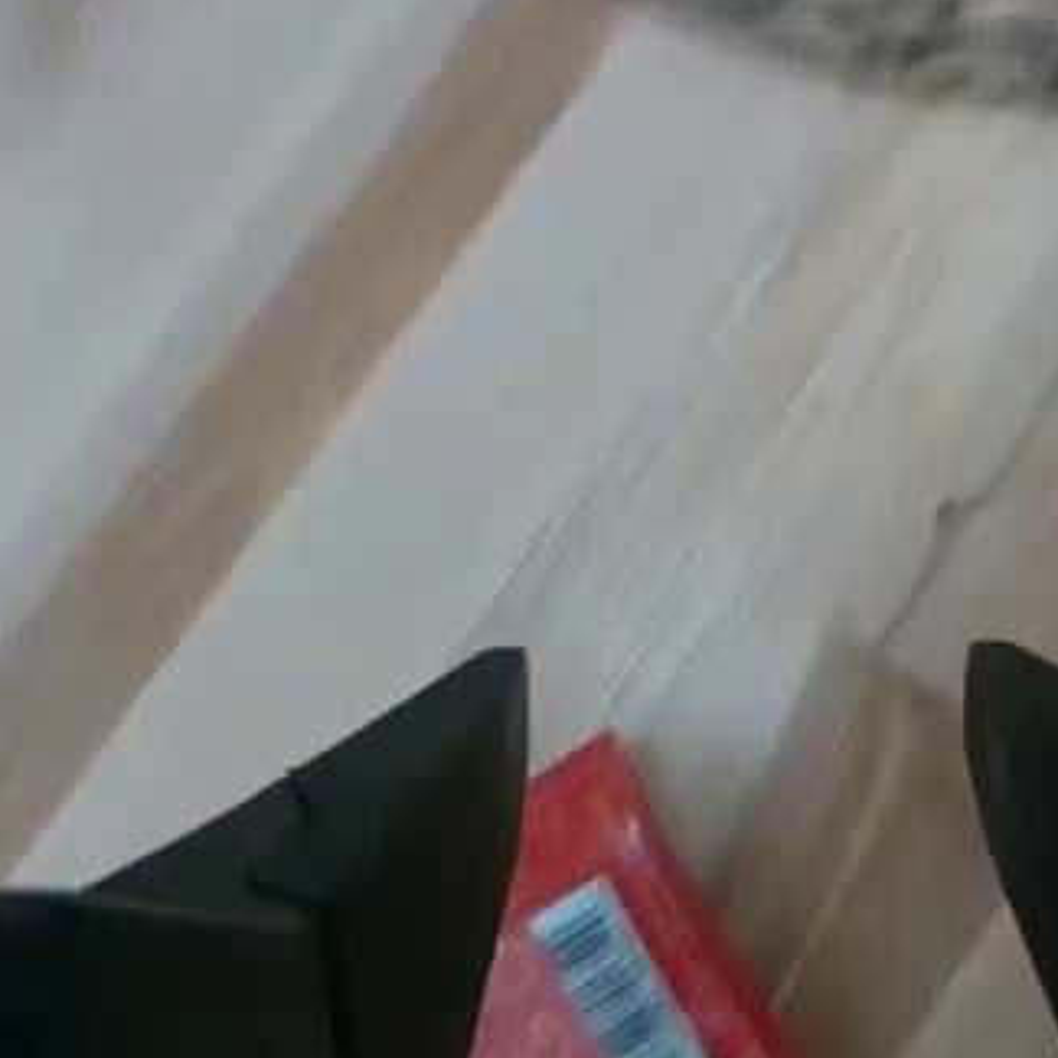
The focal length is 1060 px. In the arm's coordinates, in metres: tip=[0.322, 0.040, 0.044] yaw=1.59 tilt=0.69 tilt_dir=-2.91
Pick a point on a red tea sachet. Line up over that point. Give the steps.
Red tea sachet: pixel (602, 961)
Where the gripper would land: (782, 748)
Error right in the image ~ -0.024 m
Error up in the image ~ -0.029 m
Image right, in the arm's axes = (cos(yaw), sin(yaw)) = (cos(1.59), sin(1.59)) = (-0.019, 1.000)
Image up, in the arm's axes = (-sin(yaw), cos(yaw)) = (-1.000, -0.019)
Move = error right * image right + error up * image up = -0.024 * (-0.019, 1.000) + (-0.029) * (-1.000, -0.019) = (0.029, -0.023) m
Target = tip + move = (0.322, 0.040) + (0.029, -0.023) = (0.351, 0.017) m
Distance to move = sqrt(0.029**2 + (-0.023)**2) = 0.037 m
Lined up before the move (within 0.02 m)? 0.037 >= 0.02, so no
